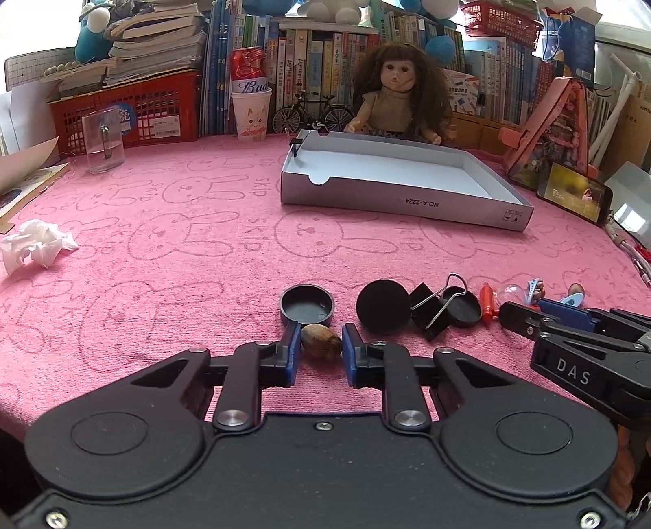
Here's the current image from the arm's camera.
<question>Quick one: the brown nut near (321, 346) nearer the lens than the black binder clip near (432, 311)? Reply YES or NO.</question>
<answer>YES.</answer>
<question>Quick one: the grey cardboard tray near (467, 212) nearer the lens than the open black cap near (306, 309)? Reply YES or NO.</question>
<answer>NO.</answer>
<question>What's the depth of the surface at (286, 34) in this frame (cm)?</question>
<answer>50.0cm.</answer>
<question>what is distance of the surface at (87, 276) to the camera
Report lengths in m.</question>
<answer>0.196m.</answer>
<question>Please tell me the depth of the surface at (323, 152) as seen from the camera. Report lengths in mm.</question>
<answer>485mm.</answer>
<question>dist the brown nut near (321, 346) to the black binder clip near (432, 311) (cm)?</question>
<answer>7.6cm.</answer>
